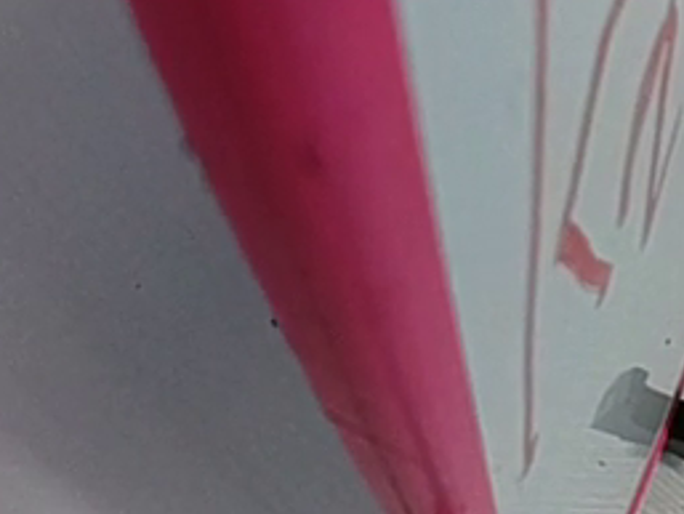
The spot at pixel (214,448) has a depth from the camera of 25.2 centimeters.
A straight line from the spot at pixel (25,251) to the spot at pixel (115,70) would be 6.9 centimeters long.
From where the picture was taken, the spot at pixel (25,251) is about 26.2 centimeters away.
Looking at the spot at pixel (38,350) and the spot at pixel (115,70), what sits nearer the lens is the spot at pixel (38,350).
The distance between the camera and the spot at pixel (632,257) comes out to 29.3 centimeters.
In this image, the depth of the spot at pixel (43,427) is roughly 24.4 centimeters.
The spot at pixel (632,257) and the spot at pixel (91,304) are 17.4 centimeters apart.
